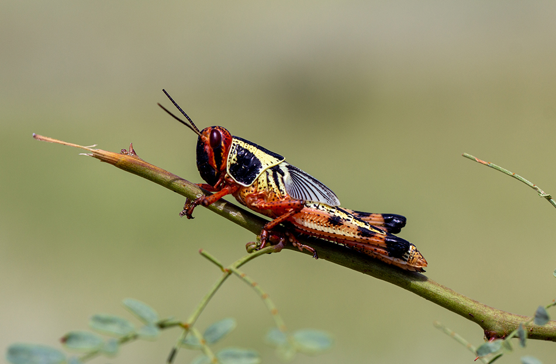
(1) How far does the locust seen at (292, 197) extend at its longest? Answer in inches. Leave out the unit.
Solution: 1.9
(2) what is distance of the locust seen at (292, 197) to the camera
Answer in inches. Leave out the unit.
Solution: 3.4
